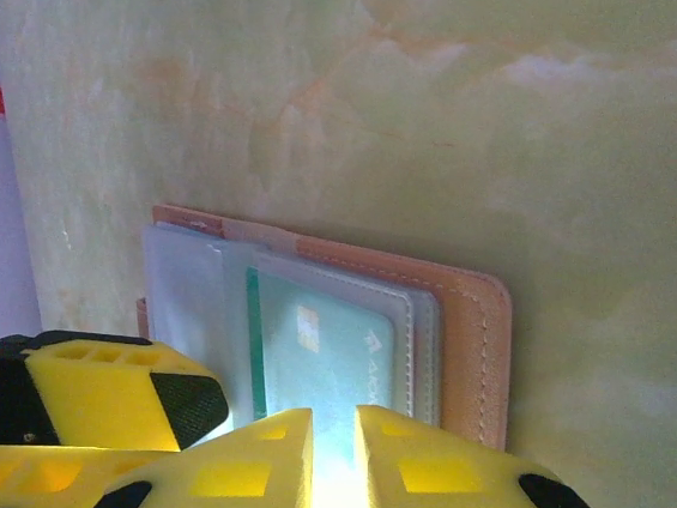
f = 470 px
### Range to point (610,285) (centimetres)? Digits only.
7.4

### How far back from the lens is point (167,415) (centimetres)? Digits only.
14.9

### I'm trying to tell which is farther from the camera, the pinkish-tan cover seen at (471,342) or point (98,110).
point (98,110)

